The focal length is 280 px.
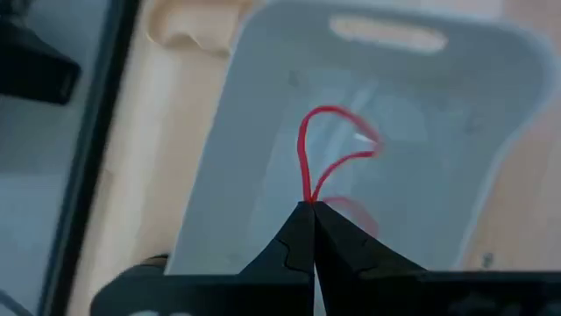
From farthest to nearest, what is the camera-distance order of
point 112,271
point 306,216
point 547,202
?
point 112,271 > point 547,202 > point 306,216

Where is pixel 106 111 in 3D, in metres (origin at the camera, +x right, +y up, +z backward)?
(-0.172, 0.048, -0.275)

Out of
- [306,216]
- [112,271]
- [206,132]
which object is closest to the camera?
[306,216]

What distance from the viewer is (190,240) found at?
0.561ft

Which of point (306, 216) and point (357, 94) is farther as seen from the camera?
point (357, 94)

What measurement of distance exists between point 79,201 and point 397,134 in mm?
298

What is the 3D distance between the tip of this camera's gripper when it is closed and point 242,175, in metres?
0.095

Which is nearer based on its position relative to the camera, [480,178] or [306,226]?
[306,226]

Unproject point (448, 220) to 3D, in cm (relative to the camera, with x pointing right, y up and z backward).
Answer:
(10.5, -3.8, -17.9)

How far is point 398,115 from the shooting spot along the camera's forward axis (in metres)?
0.191

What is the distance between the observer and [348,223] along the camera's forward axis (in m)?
0.084

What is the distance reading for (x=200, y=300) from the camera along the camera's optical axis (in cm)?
3.5

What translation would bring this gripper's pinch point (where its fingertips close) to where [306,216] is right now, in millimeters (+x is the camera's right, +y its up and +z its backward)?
(-3, 2, 20)

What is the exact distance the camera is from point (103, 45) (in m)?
0.263

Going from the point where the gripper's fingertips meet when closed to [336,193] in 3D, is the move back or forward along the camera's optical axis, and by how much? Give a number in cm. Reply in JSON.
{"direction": "forward", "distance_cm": 9.3}

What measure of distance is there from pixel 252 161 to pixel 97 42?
0.199 m

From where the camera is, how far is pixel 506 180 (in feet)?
0.557

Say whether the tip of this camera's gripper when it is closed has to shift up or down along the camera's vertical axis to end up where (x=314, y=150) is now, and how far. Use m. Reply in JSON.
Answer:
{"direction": "up", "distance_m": 0.027}

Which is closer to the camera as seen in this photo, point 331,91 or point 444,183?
point 444,183

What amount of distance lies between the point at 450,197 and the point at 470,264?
1.66 inches

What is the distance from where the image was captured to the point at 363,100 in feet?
0.652

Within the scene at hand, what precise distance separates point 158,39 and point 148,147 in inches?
3.92

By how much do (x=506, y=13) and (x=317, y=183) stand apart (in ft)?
0.522

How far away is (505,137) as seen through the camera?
0.170 meters

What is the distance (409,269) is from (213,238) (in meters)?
0.157

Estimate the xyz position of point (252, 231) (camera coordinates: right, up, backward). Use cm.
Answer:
(-2.4, -5.5, -22.3)

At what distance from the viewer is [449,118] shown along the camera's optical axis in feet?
0.592
